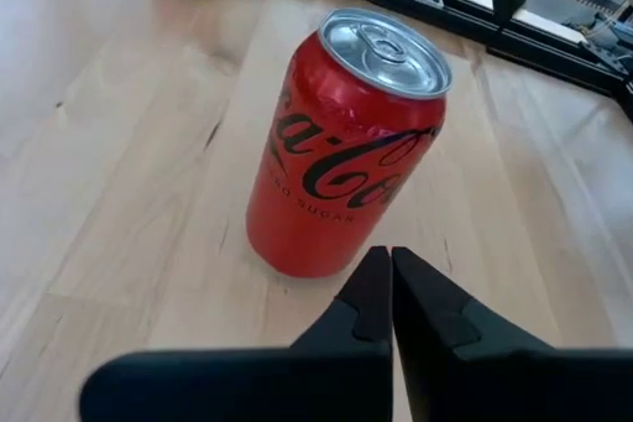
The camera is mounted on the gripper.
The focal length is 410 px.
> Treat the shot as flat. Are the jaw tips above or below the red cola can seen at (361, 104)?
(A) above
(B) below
B
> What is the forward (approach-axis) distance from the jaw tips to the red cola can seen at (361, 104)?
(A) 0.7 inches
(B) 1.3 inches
B
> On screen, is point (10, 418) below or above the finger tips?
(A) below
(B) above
A
